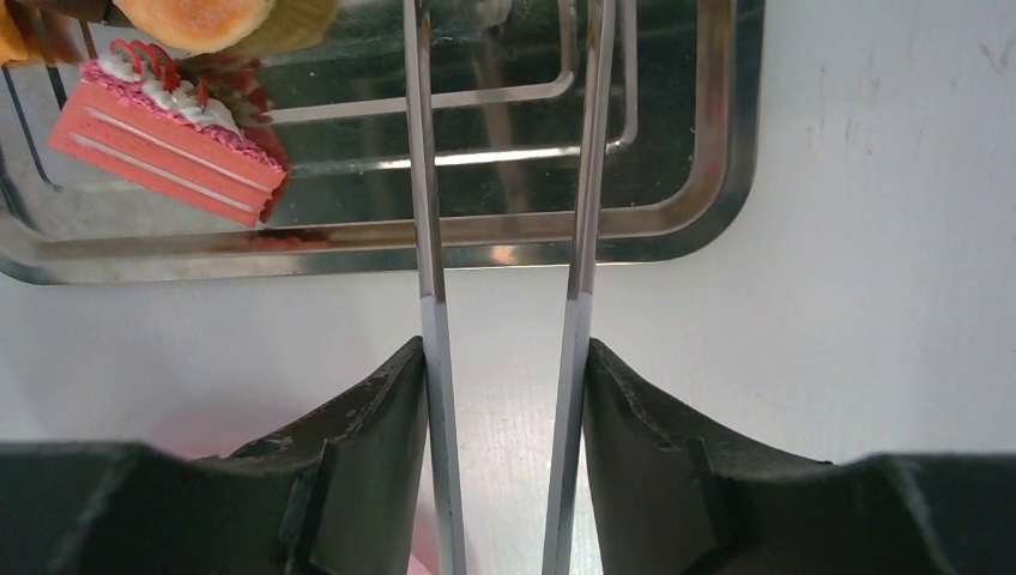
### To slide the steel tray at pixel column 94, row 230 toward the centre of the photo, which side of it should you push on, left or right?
Left

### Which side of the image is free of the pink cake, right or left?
Right

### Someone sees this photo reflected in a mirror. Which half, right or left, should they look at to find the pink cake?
Right

